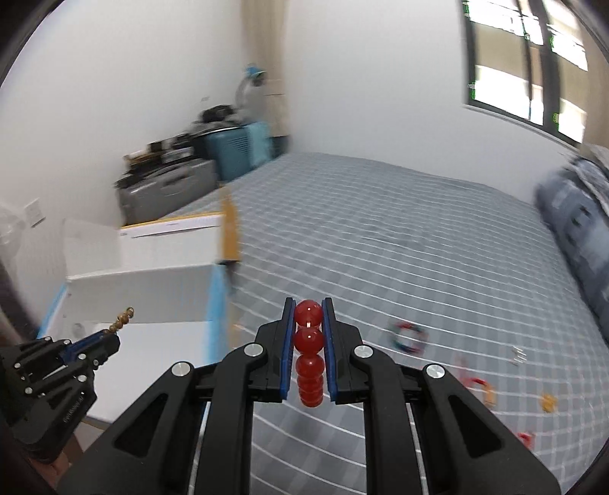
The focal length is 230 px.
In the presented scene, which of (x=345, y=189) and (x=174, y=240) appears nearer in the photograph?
(x=174, y=240)

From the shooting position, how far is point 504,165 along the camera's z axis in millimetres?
783

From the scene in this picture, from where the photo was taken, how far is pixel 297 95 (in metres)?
1.128

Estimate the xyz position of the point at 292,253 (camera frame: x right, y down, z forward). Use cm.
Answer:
(-4.4, 1.2, 56.0)

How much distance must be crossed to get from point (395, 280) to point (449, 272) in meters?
0.158

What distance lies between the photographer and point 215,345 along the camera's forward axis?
0.211m

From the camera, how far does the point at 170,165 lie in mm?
855

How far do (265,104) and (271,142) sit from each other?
0.228 m

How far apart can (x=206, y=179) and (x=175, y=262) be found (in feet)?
1.922

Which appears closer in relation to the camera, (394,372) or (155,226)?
(394,372)

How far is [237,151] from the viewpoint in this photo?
41.08 inches

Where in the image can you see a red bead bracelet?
[309,343]

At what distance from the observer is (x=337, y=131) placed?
1144mm

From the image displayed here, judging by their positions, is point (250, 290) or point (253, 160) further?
point (253, 160)

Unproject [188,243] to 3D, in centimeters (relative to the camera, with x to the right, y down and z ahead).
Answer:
(-29.6, -1.0, 51.2)

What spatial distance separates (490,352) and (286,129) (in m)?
1.349

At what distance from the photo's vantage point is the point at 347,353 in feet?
0.256

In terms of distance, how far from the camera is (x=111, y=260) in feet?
1.395

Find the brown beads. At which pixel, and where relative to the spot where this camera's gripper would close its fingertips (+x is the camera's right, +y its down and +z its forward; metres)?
(123, 319), offset (-0.170, 0.027, 0.024)
